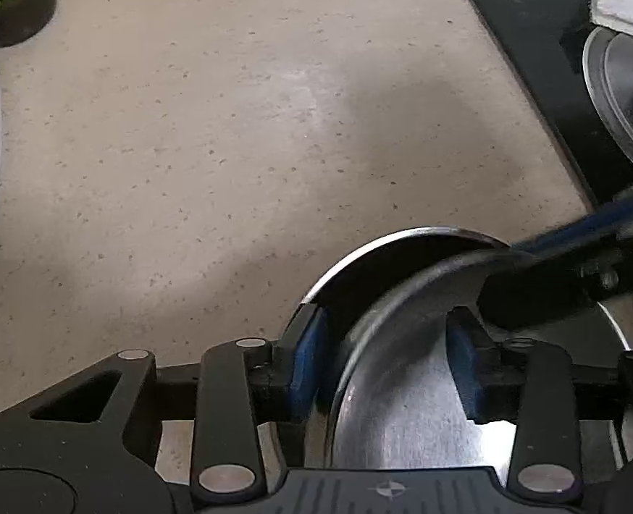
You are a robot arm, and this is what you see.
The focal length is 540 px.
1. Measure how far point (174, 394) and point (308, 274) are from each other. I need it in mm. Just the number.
174
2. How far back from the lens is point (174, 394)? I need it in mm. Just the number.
101
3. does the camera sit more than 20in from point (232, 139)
no
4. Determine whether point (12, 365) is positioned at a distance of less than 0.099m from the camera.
no
